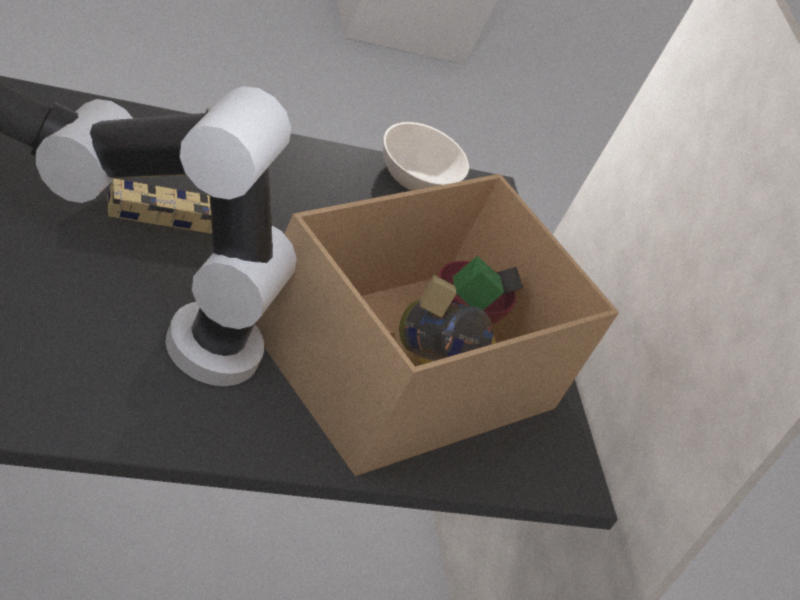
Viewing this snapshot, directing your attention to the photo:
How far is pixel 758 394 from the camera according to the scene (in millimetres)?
2238

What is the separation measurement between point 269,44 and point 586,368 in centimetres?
184.4

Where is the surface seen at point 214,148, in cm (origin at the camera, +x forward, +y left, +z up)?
(192.9, 23.1, 18.9)

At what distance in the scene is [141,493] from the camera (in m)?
3.000

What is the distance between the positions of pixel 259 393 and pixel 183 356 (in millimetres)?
122

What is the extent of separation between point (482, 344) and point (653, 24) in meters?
3.173

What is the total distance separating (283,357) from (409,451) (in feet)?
0.739

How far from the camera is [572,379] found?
2340 mm

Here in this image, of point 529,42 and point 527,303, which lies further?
point 529,42

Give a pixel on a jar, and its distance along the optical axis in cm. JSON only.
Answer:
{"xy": [444, 331], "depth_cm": 217.7}

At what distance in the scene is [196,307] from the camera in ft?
7.220

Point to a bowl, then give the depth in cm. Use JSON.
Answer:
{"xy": [423, 156], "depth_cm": 270.0}

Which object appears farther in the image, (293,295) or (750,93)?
(750,93)

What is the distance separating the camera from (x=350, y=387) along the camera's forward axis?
2.106 m

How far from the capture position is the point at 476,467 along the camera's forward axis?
2236mm

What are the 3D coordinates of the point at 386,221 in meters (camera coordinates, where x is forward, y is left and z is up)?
(2.275, 0.020, 0.115)

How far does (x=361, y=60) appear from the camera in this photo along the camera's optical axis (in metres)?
4.340

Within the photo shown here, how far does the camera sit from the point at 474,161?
4201mm

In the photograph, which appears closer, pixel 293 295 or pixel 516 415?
pixel 293 295
